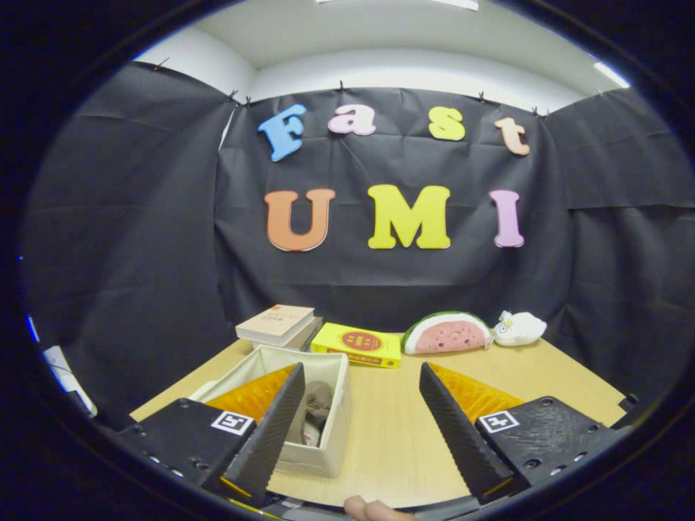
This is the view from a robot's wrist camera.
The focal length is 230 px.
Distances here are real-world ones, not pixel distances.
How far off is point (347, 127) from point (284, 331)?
1.071 m.
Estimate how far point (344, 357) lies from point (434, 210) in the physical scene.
0.822 m.
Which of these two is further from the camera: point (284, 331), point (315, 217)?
Point (315, 217).
